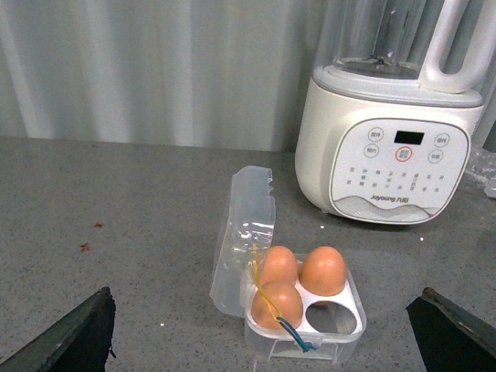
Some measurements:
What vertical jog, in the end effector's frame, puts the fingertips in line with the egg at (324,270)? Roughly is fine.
down: 0.12 metres
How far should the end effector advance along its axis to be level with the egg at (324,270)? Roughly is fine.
0.18 metres
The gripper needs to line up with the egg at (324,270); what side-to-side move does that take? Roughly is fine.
right: 0.07 metres
